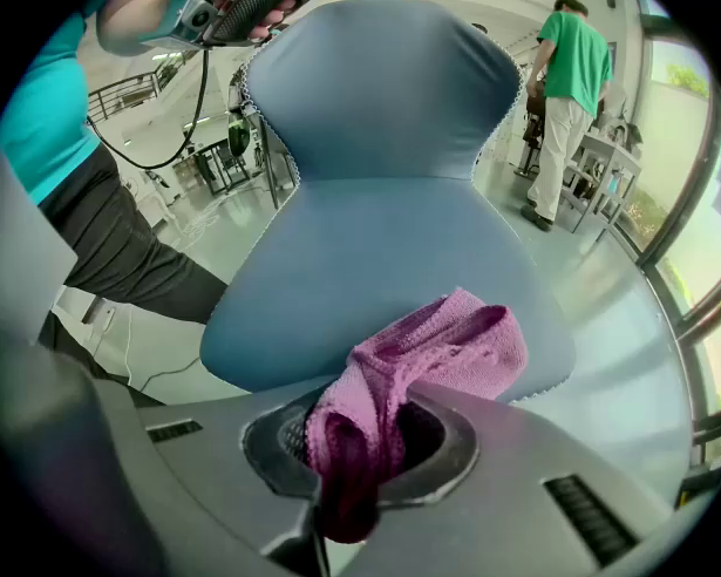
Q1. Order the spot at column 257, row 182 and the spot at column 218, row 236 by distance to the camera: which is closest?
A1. spot at column 218, row 236

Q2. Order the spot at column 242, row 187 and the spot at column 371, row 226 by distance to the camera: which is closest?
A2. spot at column 371, row 226

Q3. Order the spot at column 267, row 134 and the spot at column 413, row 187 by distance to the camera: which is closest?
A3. spot at column 413, row 187

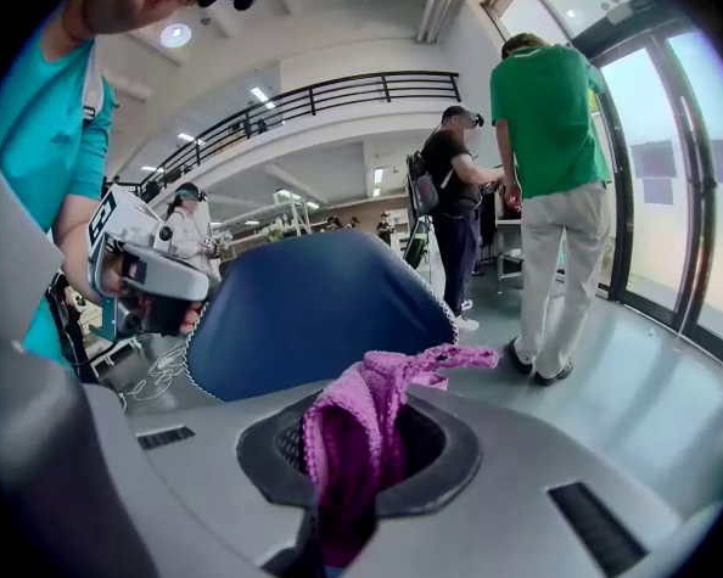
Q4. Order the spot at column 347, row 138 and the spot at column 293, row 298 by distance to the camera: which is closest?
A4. spot at column 293, row 298

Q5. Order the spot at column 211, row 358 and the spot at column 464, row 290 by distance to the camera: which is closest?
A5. spot at column 211, row 358

